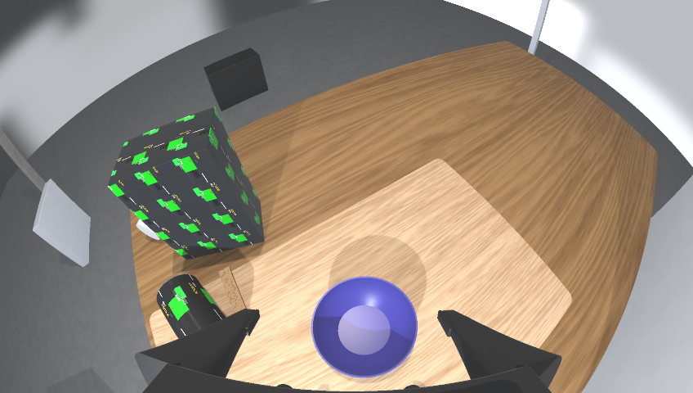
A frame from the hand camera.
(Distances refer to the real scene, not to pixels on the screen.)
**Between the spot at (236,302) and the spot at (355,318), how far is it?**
~17.1 cm

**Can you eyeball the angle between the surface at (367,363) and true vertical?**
~45°

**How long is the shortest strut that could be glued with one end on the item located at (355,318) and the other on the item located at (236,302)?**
~10.6 cm

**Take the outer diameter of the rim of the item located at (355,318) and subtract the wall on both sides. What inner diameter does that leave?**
~12.2 cm

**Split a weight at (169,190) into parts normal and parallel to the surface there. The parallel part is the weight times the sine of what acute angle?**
~90°

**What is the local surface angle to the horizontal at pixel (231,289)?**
~1°

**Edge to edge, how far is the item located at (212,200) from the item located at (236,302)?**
~3.1 cm

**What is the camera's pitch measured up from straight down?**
~36°

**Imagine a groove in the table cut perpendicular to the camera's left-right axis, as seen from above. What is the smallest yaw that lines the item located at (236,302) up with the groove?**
~28°

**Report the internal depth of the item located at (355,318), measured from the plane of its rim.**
~3.8 cm

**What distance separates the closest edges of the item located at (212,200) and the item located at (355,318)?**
~14.1 cm

